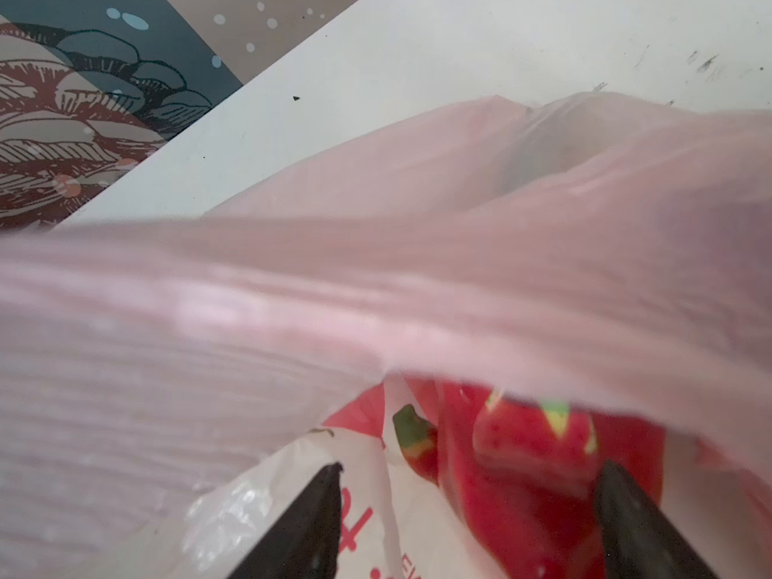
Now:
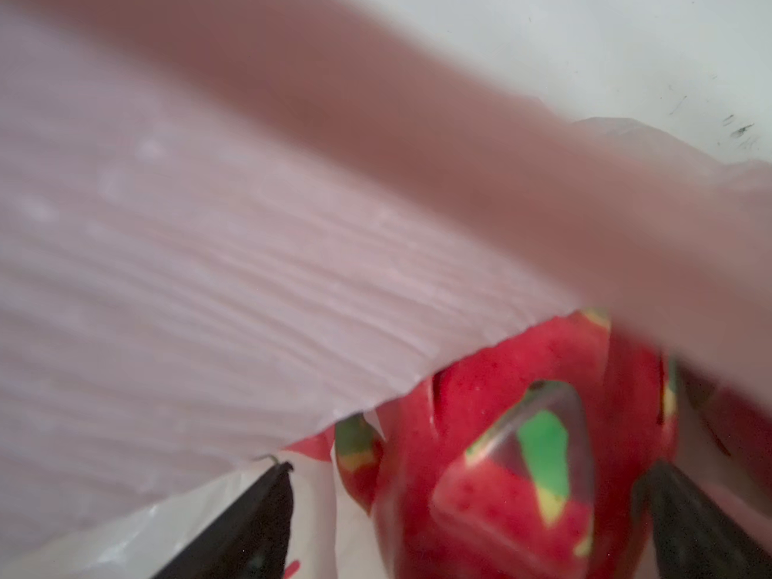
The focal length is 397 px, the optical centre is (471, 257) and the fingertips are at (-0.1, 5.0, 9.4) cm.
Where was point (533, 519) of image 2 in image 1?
[548, 437]
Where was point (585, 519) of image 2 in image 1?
[586, 424]
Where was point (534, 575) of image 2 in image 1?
[562, 481]
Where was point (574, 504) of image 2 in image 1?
[574, 414]
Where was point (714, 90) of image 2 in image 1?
[676, 33]
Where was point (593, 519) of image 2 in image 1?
[592, 422]
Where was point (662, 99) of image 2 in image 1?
[626, 55]
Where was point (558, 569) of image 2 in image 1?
[577, 470]
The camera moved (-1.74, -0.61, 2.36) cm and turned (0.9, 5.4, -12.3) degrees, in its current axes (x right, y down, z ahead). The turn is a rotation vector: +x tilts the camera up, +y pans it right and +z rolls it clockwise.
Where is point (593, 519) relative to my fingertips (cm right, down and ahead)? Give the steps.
Match in image 1: (592, 422)
Lens distortion: small
With the camera's turn undone = (592, 422) rotated by (-0.9, -5.4, 12.3) degrees = (515, 444)
Shift in x = 515 - 593 = -78 px
Pixels from centre = 515 - 471 = 44 px
Depth = (focal length * move right - pixels from centre * move ahead) / shift = (397 * (-1.74) - 44 * 2.36) / (-78) = (-690.78 - 103.84) / (-78) = -794.62 / (-78) = 10.2 cm
Right of the camera ~ 3.1 cm
Down from the camera ~ 6.3 cm
From the fingertips = (right, down, depth) - fingertips = (3.1, 6.3, 10.2) - (-0.1, 5.0, 9.4) = (3.2, 1.3, 0.8) cm
Would closing now pinch that exact spot? maybe
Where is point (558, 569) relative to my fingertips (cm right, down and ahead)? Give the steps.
Match in image 1: (577, 470)
Lens distortion: small
With the camera's turn undone = (577, 470) rotated by (-0.9, -5.4, 12.3) degrees = (491, 488)
Shift in y = 488 - 569 = -81 px
Pixels from centre = 488 - 257 = 231 px
Depth = (focal length * move down - pixels from centre * move ahead) / shift = (397 * (-0.61) - 231 * 2.36) / (-81) = (-242.17 - 545.16) / (-81) = -787.33 / (-81) = 9.7 cm
Right of the camera ~ 2.1 cm
Down from the camera ~ 7.2 cm
From the fingertips = (right, down, depth) - fingertips = (2.1, 7.2, 9.7) - (-0.1, 5.0, 9.4) = (2.2, 2.2, 0.3) cm
Would closing now pinch that exact spot? no
